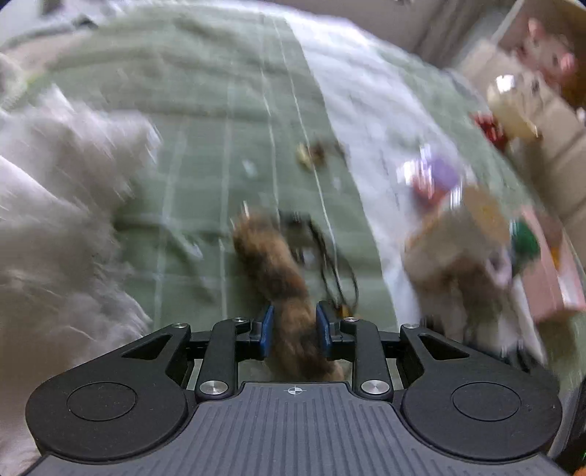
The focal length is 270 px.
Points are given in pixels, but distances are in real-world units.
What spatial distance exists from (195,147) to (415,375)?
0.876 ft

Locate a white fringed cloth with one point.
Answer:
(54, 205)

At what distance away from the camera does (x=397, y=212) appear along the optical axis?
30.5 cm

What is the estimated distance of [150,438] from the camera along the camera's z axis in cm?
4.0

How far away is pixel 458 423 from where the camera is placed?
0.141 ft

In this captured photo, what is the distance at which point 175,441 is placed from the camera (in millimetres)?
41

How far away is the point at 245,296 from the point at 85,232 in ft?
0.392

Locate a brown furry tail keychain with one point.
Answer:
(272, 267)

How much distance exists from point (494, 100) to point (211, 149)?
88.6cm

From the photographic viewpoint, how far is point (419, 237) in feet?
0.836

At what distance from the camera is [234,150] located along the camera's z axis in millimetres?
268

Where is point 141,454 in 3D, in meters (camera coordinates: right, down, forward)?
(-0.029, 0.041, 0.034)

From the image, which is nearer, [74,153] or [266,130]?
[74,153]

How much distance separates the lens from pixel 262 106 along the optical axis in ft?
1.082

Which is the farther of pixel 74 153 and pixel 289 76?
pixel 289 76

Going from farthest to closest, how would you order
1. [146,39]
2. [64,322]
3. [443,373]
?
[146,39], [64,322], [443,373]

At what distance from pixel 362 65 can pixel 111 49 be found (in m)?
0.569

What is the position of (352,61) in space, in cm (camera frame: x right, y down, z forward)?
(14.4, -44.4, 55.8)

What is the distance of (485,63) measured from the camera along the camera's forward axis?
82.6 centimetres
